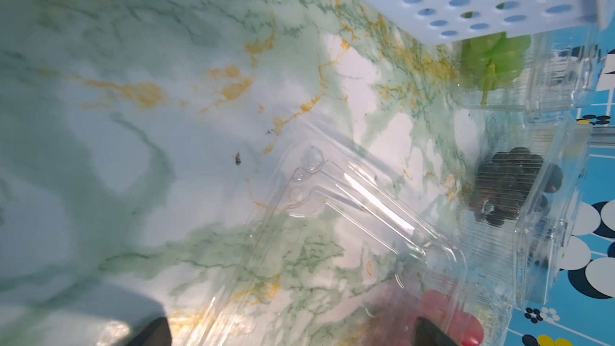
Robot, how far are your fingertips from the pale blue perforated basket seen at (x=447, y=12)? about 164 mm
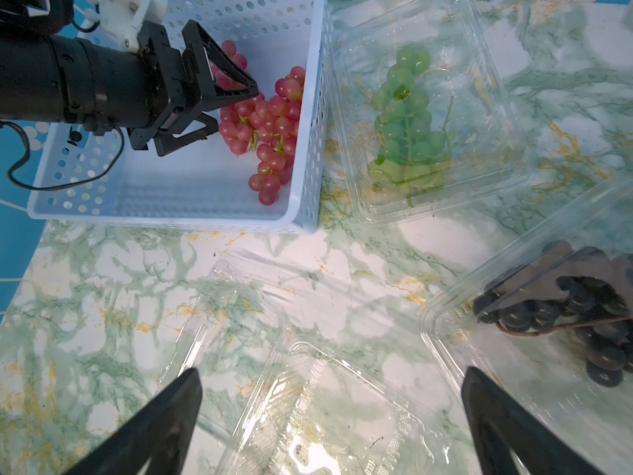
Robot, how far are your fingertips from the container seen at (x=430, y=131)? about 226 mm
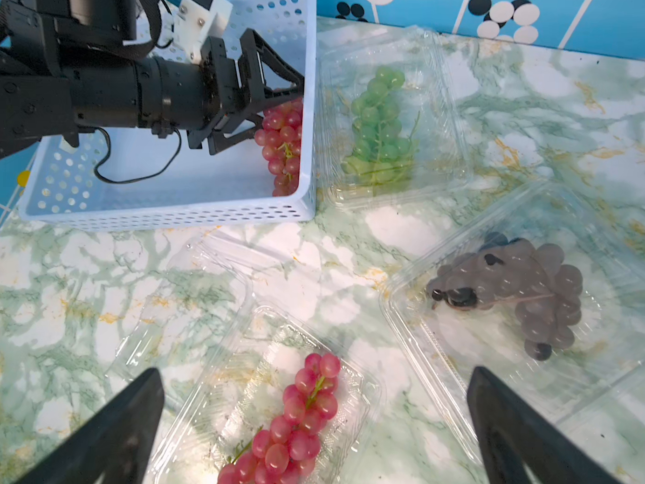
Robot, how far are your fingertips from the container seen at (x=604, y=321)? about 299 mm
